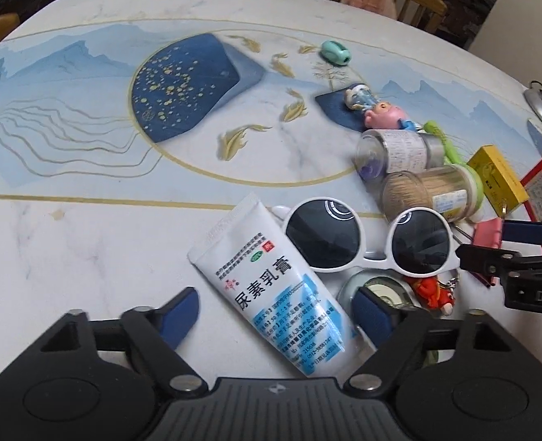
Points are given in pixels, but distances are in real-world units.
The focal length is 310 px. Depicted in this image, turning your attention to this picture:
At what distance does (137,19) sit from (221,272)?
1.212ft

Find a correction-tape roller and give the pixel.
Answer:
(381, 290)

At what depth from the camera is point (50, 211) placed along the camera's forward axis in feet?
0.562

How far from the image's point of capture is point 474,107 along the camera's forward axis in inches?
14.17

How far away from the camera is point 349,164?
0.783ft

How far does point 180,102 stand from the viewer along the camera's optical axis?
0.242 meters

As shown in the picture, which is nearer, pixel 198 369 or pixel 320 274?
pixel 198 369

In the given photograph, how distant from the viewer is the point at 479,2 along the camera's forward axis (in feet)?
7.987

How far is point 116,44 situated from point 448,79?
473mm

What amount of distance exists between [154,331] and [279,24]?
0.408 m

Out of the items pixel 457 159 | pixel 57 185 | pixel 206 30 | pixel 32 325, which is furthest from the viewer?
pixel 206 30

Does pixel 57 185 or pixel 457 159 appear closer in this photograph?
pixel 57 185

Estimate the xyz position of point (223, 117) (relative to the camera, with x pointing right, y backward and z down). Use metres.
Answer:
(-0.039, -0.241, -0.084)

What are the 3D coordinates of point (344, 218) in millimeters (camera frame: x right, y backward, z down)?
(42, -175, -1)

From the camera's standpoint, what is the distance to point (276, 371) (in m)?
0.151

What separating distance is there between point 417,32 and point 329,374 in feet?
2.046

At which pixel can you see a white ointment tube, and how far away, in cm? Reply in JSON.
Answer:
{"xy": [275, 286], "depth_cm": 15.0}

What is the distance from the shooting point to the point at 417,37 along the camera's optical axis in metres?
0.463

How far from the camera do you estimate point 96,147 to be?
205mm
